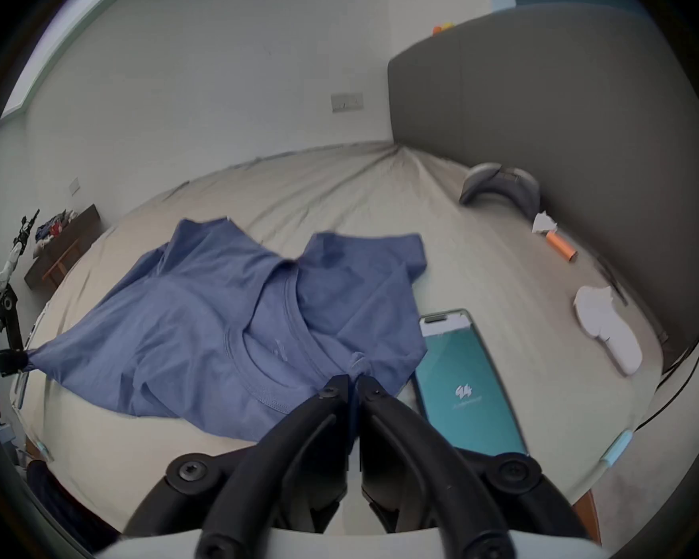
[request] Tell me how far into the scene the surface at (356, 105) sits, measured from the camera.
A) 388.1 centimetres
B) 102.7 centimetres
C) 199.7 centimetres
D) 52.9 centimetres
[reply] B
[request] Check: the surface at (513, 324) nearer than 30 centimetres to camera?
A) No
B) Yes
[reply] B
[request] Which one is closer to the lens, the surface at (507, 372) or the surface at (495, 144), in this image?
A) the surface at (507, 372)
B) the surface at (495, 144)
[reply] A
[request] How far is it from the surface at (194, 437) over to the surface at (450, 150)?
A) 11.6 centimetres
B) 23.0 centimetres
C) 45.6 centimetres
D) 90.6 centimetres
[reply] D
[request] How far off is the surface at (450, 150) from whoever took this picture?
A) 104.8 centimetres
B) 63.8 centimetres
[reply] B
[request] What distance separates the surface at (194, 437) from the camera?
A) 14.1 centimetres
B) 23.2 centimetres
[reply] A
